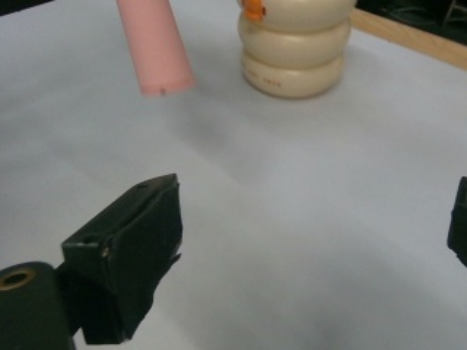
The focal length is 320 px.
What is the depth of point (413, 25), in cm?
169.8
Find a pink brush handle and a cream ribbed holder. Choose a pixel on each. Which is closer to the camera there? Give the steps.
Pink brush handle: at (151, 28), depth ≈ 15.5 cm
Cream ribbed holder: at (292, 31), depth ≈ 24.8 cm
Comparison: 15.5 < 24.8
Closer to the camera: pink brush handle
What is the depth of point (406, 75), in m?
0.331
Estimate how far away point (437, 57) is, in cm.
39.1
